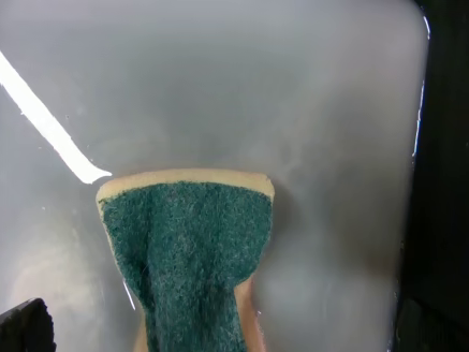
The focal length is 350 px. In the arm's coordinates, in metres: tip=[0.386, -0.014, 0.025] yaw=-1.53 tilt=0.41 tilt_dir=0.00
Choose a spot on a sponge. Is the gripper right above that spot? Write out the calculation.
Sponge: pixel (186, 216)
Going straight down, the gripper lands at: (222, 302)
Offset right in the picture ≈ -0.011 m
Offset up in the picture ≈ 0.026 m
Picture right, in the arm's axes = (cos(yaw), sin(yaw)) = (cos(-1.53), sin(-1.53)) = (0.041, -0.999)
Picture up, in the arm's axes = (-sin(yaw), cos(yaw)) = (0.999, 0.041)
Move = offset right × picture right + offset up × picture up = -0.011 × (0.041, -0.999) + 0.026 × (0.999, 0.041) = (0.026, 0.012) m
Goal = tip + move = (0.386, -0.014) + (0.026, 0.012) = (0.412, -0.002) m
Length of the move = √(0.026² + 0.012²) = 0.029 m
Lined up (within 0.02 m)? 0.029 ≥ 0.02, so no
